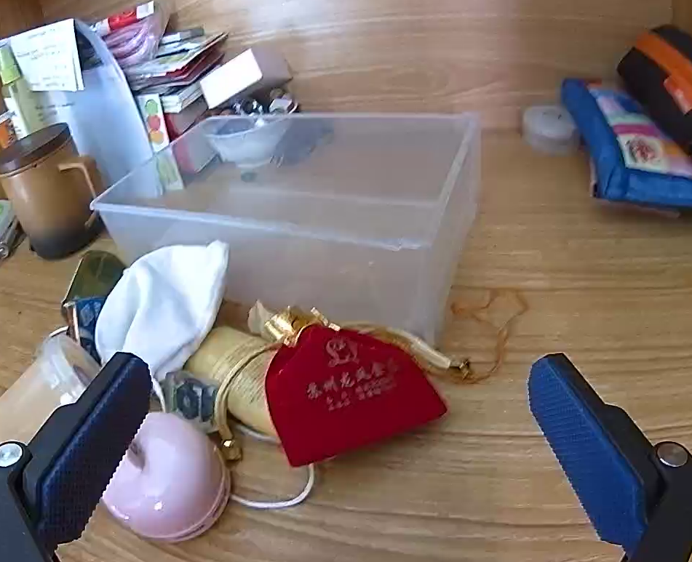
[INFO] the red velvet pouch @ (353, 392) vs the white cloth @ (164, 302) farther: white cloth
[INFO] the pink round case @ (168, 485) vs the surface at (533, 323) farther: surface at (533, 323)
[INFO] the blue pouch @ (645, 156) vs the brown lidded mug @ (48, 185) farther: brown lidded mug
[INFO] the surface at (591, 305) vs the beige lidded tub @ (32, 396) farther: surface at (591, 305)
